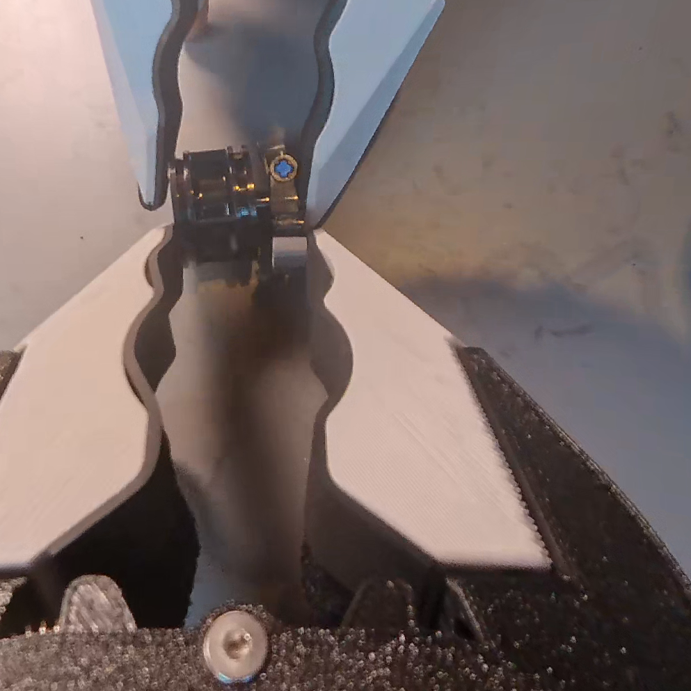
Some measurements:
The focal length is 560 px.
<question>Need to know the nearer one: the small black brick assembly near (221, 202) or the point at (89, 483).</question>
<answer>the point at (89, 483)</answer>
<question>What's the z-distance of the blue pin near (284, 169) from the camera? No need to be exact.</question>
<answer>5in</answer>
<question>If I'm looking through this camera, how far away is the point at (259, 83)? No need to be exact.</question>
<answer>7in</answer>
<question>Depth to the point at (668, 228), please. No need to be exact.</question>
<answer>7in</answer>
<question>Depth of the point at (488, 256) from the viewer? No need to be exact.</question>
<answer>6in</answer>
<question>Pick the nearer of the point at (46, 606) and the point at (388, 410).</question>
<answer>the point at (46, 606)</answer>
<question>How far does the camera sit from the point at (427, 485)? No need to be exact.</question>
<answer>3in</answer>
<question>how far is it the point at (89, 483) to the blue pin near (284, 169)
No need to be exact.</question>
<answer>4in</answer>
